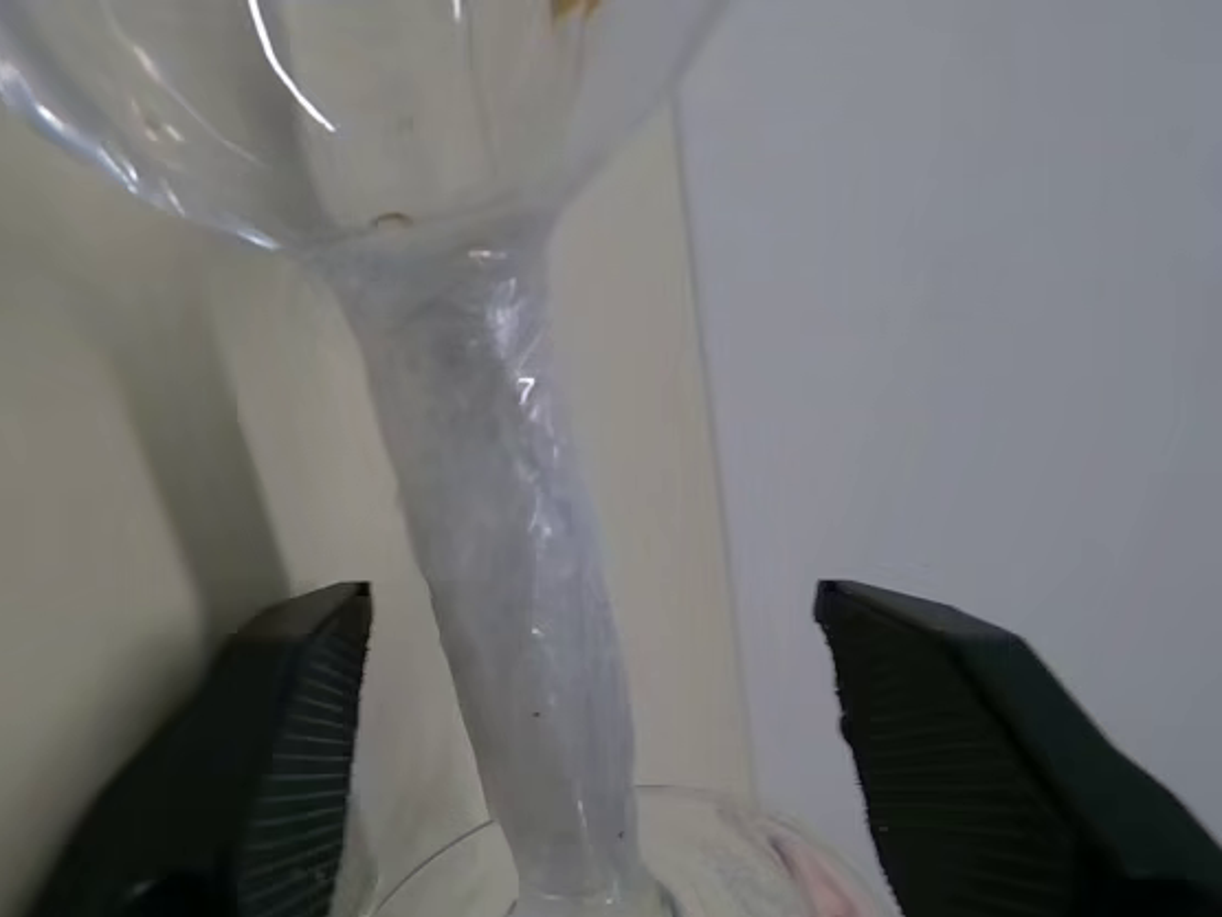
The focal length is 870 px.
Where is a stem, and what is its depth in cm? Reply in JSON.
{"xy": [453, 328], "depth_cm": 8.4}
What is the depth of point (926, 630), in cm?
7.8
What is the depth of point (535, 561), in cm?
8.8
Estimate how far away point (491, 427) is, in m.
0.085
